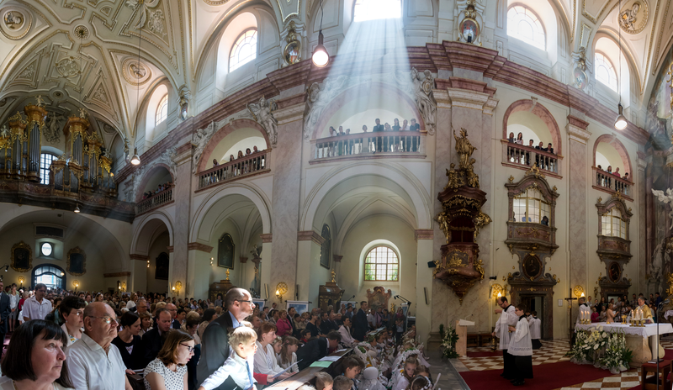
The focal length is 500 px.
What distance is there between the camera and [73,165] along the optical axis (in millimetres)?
24016

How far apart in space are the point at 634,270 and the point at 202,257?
1612cm

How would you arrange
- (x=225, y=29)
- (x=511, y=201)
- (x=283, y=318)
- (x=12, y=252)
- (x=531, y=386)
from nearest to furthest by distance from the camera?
(x=531, y=386) < (x=283, y=318) < (x=511, y=201) < (x=225, y=29) < (x=12, y=252)

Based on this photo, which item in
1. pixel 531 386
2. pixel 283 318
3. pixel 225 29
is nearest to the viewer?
pixel 531 386

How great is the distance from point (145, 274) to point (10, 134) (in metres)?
9.02

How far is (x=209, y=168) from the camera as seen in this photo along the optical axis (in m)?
19.2

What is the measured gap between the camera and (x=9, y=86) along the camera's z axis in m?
23.0

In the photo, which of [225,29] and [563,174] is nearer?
[563,174]

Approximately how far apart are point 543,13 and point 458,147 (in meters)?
7.25

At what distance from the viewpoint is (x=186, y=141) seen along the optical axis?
2012cm

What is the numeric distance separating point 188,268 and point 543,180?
13117 millimetres

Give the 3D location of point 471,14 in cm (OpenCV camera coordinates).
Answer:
(403, -539, 1479)

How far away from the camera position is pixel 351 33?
1594 cm

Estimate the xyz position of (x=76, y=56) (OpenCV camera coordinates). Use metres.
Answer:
(-12.02, -6.39, 22.86)

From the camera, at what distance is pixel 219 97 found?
759 inches

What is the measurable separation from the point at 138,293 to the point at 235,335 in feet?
56.1

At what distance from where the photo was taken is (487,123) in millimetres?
14617

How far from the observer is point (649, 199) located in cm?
1892

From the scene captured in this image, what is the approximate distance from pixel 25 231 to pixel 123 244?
16.5ft

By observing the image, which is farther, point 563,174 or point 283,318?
point 563,174

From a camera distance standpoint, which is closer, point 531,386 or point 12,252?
point 531,386

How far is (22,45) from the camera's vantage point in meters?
20.9

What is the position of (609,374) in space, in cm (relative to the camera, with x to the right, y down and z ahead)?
(505, 332, 916)
